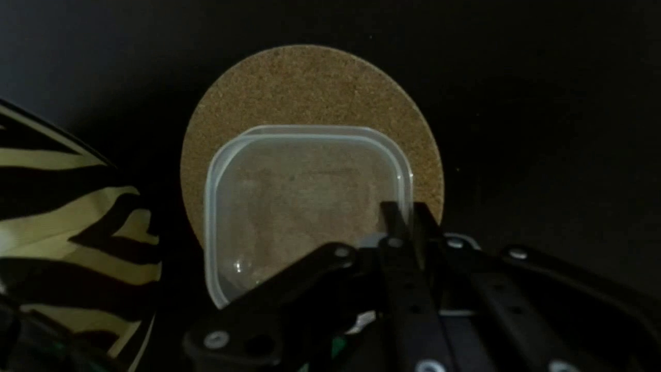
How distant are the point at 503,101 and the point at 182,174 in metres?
0.21

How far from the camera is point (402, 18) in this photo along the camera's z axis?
21.6 centimetres

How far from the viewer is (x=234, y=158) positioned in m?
0.18

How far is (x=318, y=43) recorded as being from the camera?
233 mm

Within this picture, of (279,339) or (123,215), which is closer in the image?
(279,339)

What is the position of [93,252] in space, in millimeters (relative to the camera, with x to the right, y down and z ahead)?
(-114, 31, 180)

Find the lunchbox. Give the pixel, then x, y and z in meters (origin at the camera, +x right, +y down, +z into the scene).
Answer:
(304, 191), at (-0.014, 0.002, 0.187)

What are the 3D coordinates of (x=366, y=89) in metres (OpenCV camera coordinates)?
(0.020, -0.058, 0.223)

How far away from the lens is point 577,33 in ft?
0.64

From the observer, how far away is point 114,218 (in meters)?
0.21

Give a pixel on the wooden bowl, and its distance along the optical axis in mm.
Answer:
[77,232], 173 mm

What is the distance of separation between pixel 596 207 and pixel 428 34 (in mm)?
134

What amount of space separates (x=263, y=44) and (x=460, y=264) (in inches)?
7.51

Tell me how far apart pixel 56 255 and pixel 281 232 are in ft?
0.31

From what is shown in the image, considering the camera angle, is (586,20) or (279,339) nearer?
(279,339)

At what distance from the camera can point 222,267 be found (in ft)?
0.61

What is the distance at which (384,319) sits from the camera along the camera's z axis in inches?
3.61

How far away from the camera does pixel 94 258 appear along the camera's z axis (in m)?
0.18

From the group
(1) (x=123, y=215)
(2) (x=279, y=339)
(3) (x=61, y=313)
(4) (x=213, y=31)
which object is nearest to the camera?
(2) (x=279, y=339)
